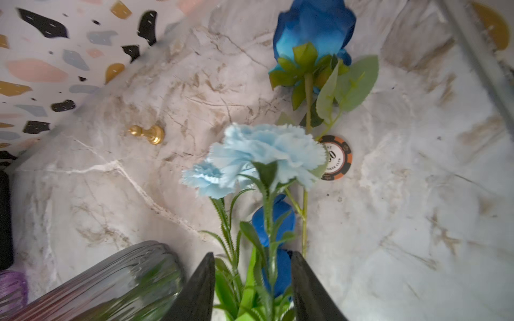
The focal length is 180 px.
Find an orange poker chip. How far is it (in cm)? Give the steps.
Pixel: (335, 157)
Edge pixels: (336, 136), (337, 179)
Size in pixels = √((337 − 336)² + (179 − 136)²) = 43 px
Actual size ≈ 3.8 cm
Distance from the camera = focal length × actual size ÷ size in pixels = 180 × 3.8 ÷ 43 = 15.9 cm
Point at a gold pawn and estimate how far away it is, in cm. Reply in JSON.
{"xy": [147, 133], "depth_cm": 23.5}
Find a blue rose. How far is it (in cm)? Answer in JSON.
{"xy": [314, 30], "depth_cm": 12.9}
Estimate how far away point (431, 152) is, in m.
0.14
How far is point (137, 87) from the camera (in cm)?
27.5
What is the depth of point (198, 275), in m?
0.08
